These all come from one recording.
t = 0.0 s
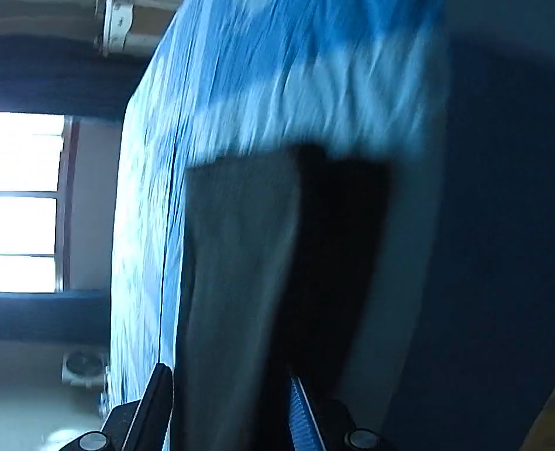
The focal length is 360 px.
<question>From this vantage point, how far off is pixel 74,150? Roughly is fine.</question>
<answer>Somewhere near 2.8 m.</answer>
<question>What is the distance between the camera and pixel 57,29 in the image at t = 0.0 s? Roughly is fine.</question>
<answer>Estimated at 2.4 m.</answer>
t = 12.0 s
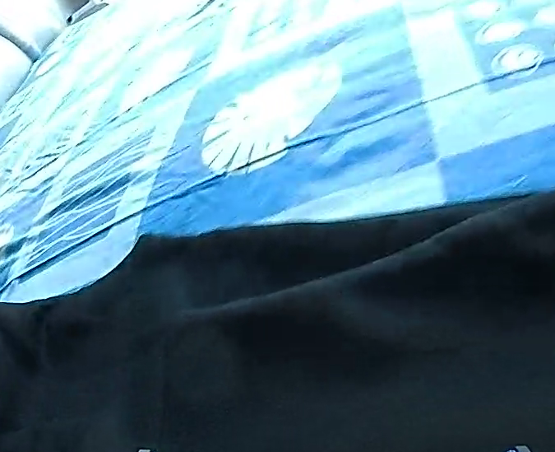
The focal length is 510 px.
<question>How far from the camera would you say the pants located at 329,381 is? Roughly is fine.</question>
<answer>Roughly 0.2 m.</answer>
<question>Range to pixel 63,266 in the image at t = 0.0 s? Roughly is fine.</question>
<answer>Close to 2.8 m.</answer>
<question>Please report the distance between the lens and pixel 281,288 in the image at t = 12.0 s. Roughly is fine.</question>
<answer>Roughly 0.2 m.</answer>
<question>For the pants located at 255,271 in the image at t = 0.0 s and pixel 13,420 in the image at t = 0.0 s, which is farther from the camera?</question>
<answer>Pixel 13,420 in the image at t = 0.0 s is further.</answer>
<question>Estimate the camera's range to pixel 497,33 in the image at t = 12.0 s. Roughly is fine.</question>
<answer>Around 0.3 m.</answer>
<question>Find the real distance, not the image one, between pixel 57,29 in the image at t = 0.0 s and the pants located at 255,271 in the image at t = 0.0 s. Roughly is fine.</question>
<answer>Estimated: 3.4 m.</answer>
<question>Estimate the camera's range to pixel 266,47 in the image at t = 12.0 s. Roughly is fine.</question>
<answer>That's 0.5 m.</answer>
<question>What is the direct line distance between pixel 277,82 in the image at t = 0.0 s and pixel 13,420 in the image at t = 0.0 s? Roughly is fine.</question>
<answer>Around 2.8 m, point to point.</answer>
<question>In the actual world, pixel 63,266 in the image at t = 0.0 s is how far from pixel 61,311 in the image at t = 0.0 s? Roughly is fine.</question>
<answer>I'd say 0.4 m.</answer>
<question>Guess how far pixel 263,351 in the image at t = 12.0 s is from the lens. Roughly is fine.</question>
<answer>0.2 m from the camera.</answer>
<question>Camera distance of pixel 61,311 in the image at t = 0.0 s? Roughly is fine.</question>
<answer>Roughly 2.7 m.</answer>
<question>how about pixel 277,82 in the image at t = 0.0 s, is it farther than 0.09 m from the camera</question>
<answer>yes</answer>
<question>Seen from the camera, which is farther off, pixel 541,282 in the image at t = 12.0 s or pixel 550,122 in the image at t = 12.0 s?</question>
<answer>I think pixel 550,122 in the image at t = 12.0 s.</answer>
